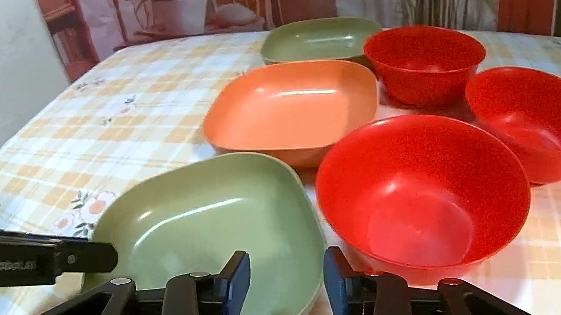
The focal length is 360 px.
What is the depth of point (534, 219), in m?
0.202
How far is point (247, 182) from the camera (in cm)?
22.7
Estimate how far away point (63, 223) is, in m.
0.289
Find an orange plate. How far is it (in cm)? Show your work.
Location: (293, 111)
Edge pixels: (203, 122), (378, 109)
Size in pixels = √((378 − 203)² + (122 − 109)²) = 175 px
Actual size ≈ 15.3 cm
Depth = focal length × actual size / size in pixels = 360 × 15.3 / 175 = 31.5 cm
